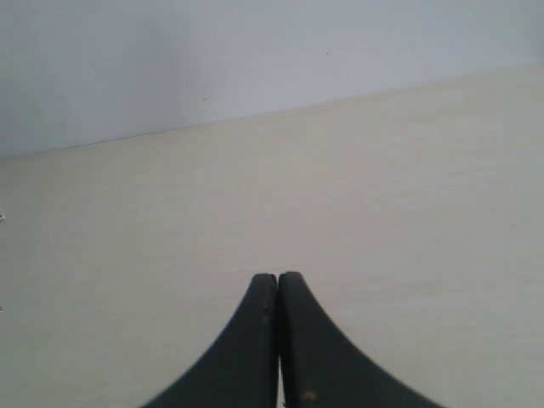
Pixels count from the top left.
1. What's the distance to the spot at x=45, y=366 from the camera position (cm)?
34.6 centimetres
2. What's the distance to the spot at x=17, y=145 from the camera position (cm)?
74.0 centimetres
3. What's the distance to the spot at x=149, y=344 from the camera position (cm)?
34.6 centimetres
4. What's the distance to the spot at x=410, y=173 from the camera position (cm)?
47.8 centimetres
